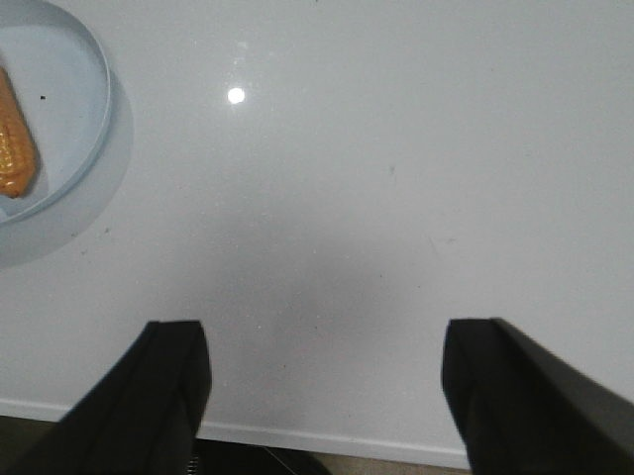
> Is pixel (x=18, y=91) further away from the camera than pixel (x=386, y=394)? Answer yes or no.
yes
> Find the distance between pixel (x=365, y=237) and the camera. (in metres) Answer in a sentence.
That's 0.327 metres.
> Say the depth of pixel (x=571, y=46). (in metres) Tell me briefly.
0.361 metres or so.
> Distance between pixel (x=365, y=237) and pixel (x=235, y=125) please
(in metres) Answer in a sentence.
My estimate is 0.125 metres.
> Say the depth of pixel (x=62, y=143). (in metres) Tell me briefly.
0.356 metres from the camera.
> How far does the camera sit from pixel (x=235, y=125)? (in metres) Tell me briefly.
Roughly 0.354 metres.
